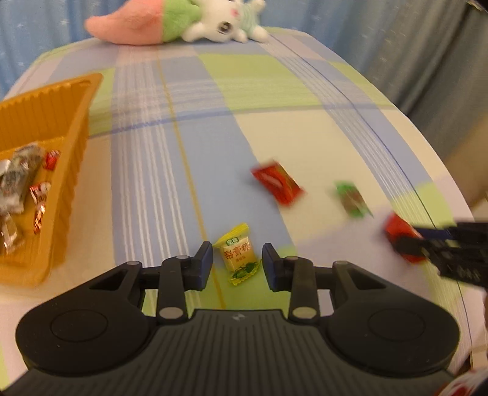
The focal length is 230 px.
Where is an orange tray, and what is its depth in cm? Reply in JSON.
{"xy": [76, 121], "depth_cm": 14.4}
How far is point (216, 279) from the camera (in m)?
0.163
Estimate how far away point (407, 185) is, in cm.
25.8
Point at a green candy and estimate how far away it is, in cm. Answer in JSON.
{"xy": [352, 199], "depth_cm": 21.0}
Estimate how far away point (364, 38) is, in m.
0.637
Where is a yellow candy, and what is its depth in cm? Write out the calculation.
Location: (237, 254)
Opposite edges: (228, 231), (250, 277)
Size in the image = sqrt((250 - 228)^2 + (277 - 231)^2) = 51 px
Real size: about 3.8 cm
Distance = focal length * real size / size in the image = 230 * 3.8 / 51 = 17.1 cm
